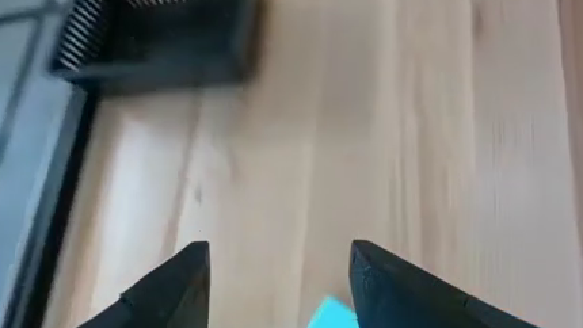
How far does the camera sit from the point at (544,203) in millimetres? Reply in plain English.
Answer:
That's 233 mm.
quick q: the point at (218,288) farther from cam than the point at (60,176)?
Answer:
no
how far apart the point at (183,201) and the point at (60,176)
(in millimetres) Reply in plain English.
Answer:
Roughly 104 mm.
